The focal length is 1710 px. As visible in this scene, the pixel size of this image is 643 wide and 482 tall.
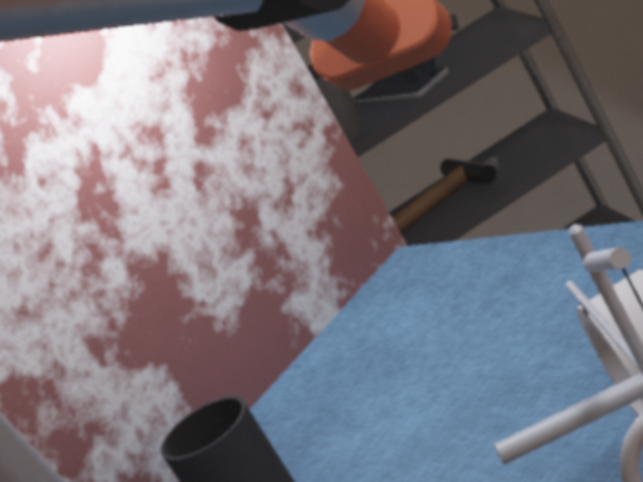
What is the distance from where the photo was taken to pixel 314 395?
155.8 cm

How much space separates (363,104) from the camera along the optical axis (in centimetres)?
233.7

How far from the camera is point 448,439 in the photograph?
4.493 feet

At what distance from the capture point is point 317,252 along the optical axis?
1675mm

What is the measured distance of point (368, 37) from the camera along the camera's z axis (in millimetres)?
1205
